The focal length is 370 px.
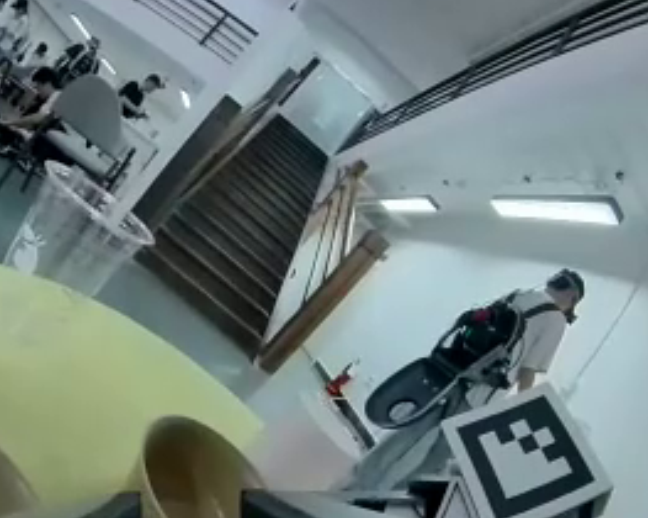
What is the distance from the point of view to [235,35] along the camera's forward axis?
231.16 inches

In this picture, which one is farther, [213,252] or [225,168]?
[225,168]

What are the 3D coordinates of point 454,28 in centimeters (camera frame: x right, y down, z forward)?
(216.0, -348.7, 564.2)

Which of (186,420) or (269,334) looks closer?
(186,420)

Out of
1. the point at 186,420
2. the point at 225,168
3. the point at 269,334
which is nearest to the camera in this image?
the point at 186,420

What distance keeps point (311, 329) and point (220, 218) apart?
4.537ft

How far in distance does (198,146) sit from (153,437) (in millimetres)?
2384

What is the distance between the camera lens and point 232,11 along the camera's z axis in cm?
588.2

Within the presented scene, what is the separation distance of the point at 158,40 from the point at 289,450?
6797 millimetres

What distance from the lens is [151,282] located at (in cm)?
221.7

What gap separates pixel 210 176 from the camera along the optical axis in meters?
3.599

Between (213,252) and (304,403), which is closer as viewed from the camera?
(304,403)

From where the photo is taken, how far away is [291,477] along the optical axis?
294mm

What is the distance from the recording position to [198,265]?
2727mm

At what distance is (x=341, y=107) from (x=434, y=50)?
1.881m

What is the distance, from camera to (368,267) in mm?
2695

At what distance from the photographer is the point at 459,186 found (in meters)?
3.990

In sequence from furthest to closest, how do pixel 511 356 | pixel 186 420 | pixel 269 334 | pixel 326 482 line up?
pixel 269 334, pixel 511 356, pixel 326 482, pixel 186 420

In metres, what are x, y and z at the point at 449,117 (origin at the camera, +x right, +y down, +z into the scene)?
(1.090, -1.185, 3.262)

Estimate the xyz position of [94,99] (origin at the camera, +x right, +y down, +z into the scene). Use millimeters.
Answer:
(-985, -778, 1451)

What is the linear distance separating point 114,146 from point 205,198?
1774mm

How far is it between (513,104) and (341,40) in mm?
5246

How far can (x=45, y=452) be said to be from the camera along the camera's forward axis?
0.153 meters
